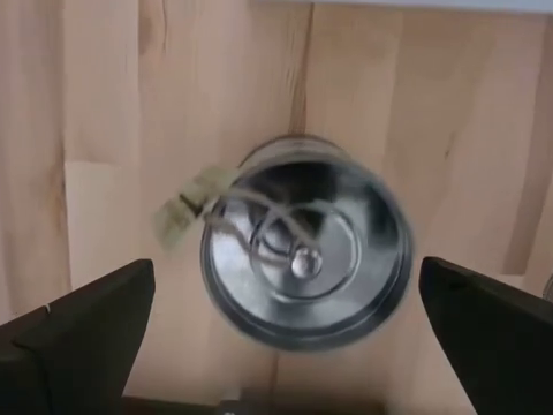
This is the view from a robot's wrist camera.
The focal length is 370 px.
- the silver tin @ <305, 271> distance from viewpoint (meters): 0.132
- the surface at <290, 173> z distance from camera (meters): 0.123
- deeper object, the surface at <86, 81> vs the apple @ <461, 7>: not visible
